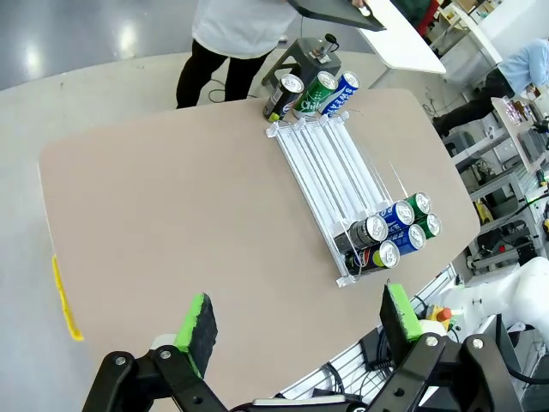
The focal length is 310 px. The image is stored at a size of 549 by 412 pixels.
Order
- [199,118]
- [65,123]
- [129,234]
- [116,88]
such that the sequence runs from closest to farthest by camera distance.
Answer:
[129,234] → [199,118] → [65,123] → [116,88]

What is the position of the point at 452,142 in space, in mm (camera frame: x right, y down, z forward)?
(1481, -556, 2250)

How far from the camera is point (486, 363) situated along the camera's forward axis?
0.08 metres

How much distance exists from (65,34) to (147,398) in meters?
2.31

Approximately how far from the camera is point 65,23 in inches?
60.01

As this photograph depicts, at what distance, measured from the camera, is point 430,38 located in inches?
139.83

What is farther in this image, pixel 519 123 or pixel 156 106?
pixel 519 123

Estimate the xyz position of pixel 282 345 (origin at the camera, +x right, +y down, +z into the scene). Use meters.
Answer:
(0.016, 0.250, 0.538)

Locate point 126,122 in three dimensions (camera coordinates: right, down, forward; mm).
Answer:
(-294, -174, 556)

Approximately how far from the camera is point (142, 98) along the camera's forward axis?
62.68 inches

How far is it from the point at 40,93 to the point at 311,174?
1637 mm

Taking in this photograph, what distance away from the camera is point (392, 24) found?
4.268 feet

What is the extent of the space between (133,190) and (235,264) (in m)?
0.23

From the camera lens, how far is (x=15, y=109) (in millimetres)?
1215

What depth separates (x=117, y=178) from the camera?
51.6 cm

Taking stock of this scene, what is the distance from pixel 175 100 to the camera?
5.481ft

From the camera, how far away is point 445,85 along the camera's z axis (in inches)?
138.01

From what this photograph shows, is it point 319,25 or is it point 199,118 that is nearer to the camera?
point 199,118

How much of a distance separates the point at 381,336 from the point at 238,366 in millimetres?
465

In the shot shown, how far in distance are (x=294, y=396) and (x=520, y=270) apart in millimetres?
752

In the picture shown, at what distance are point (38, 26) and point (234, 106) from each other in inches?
79.49

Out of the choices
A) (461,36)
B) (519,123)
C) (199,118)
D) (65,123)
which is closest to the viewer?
(199,118)

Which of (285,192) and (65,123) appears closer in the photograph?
(285,192)
